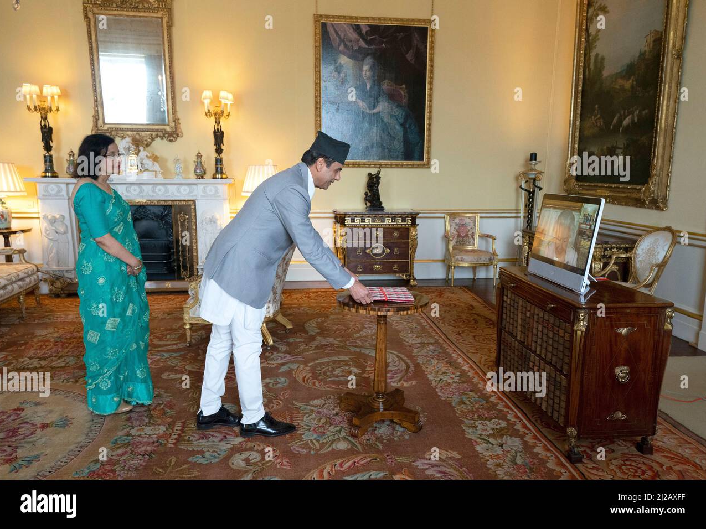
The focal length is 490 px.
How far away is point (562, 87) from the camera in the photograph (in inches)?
292

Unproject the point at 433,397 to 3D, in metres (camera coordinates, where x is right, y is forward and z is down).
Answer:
(0.59, 3.56, 0.97)

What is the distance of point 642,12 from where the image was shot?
17.8 feet

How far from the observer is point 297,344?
15.3 feet

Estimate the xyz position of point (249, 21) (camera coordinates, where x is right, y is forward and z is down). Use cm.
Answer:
(-146, 685, -343)

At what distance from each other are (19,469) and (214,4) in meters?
6.29

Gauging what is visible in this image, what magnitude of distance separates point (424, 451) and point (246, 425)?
1.08 m

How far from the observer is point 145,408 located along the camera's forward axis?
132 inches

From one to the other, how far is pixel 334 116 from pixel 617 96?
370 cm

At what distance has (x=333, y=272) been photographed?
2.64m

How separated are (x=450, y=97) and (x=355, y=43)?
1628mm

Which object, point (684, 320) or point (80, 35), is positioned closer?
point (684, 320)

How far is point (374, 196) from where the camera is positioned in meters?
7.23

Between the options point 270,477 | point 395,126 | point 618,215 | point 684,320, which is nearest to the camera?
point 270,477

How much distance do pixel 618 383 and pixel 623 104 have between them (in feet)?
14.3

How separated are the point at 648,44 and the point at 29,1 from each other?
7.73 m

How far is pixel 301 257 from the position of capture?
7.44 metres

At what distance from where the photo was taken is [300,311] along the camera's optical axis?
5832 millimetres

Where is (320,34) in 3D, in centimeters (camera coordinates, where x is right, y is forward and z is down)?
(-46, 695, -330)

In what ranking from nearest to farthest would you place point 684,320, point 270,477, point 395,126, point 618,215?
point 270,477, point 684,320, point 618,215, point 395,126

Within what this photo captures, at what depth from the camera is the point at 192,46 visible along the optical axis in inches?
268

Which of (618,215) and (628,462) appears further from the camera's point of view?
(618,215)

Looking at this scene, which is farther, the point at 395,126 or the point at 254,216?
the point at 395,126
